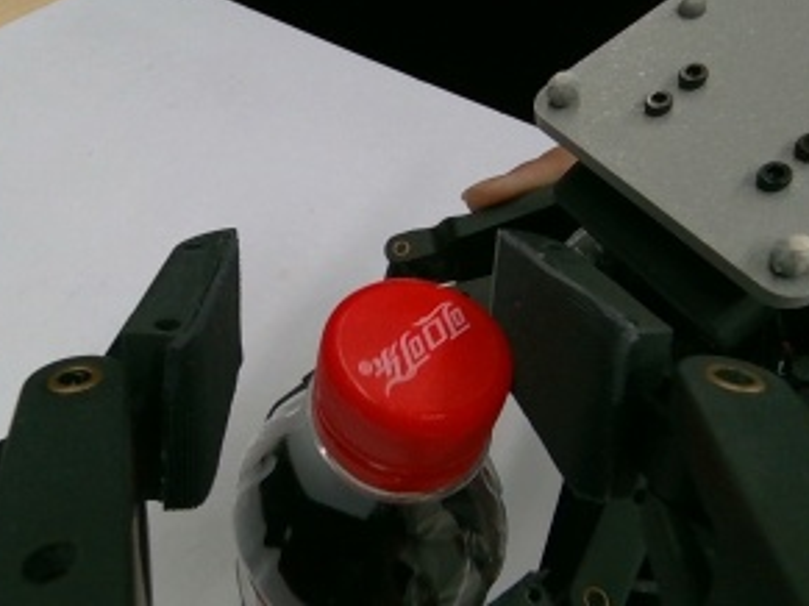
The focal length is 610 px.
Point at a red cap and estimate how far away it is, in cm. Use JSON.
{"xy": [412, 359], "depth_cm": 8.9}
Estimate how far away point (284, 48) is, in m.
0.508
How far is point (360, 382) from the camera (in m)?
0.085
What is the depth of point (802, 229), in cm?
10.1
